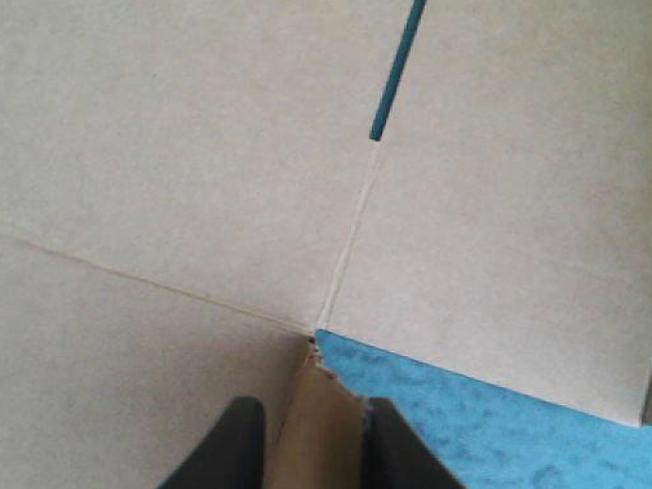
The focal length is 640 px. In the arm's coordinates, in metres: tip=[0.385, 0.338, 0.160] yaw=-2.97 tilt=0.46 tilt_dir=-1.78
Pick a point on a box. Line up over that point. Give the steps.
Box: pixel (127, 151)
Spot straight below the gripper: (268, 399)
Gap right in the picture ≈ -0.042 m
Gap up in the picture ≈ 0.070 m
Picture right, in the arm's axes = (cos(yaw), sin(yaw)) = (cos(-2.97), sin(-2.97)) = (-0.985, -0.171)
Picture up, in the arm's axes = (-sin(yaw), cos(yaw)) = (0.171, -0.985)
Move = gap right × picture right + gap up × picture up = -0.042 × (-0.985, -0.171) + 0.070 × (0.171, -0.985) = (0.053, -0.062) m
Target = tip + move = (0.385, 0.338) + (0.053, -0.062) = (0.438, 0.276) m
Distance to move = √(0.053² + (-0.062)²) = 0.082 m
Already lined up (within 0.02 m)? 0.082 ≥ 0.02, so no
